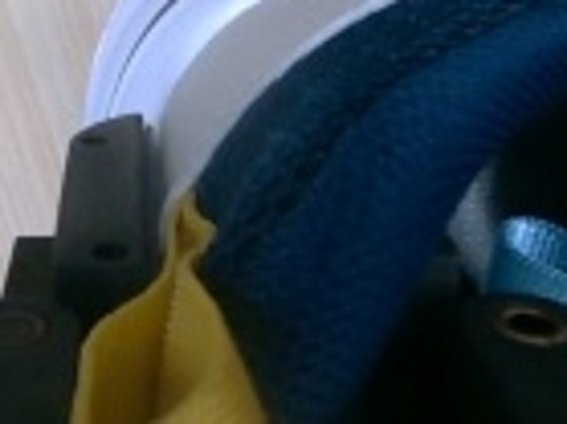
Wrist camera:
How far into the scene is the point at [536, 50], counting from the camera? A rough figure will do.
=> 9 cm
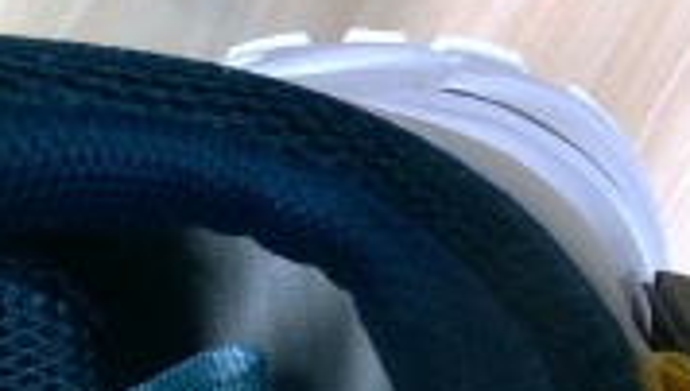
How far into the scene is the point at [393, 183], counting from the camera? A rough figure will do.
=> 7 cm
